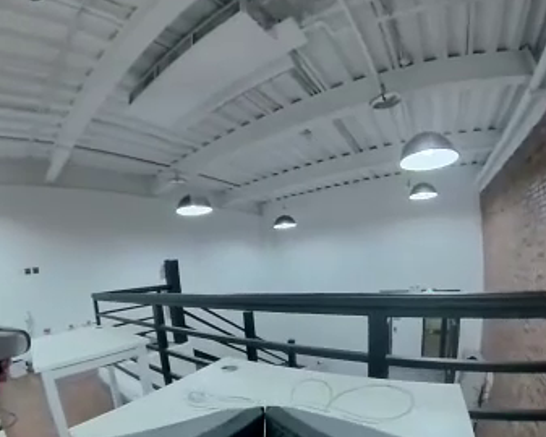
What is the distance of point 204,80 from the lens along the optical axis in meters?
1.984

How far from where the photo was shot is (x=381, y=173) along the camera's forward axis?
499.2 centimetres

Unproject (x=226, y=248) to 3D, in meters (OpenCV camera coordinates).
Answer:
(-1.064, 0.654, 5.453)

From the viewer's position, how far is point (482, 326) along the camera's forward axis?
10.646 feet

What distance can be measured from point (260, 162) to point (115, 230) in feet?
8.810

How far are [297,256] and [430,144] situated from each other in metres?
4.300

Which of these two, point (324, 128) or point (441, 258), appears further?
point (441, 258)

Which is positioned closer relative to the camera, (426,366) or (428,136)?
(426,366)

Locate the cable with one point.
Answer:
(354, 402)

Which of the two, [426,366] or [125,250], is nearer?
[426,366]

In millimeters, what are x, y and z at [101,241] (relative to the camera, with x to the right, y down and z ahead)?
(-2715, 238, 3421)

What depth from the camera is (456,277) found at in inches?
154.11

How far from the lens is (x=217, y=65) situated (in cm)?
184.5

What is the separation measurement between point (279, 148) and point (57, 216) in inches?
138.37

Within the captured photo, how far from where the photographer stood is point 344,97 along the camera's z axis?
2.510 meters

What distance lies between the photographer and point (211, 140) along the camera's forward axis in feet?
11.628

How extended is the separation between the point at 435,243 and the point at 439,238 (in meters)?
0.133

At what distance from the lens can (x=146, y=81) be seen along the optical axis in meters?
1.996
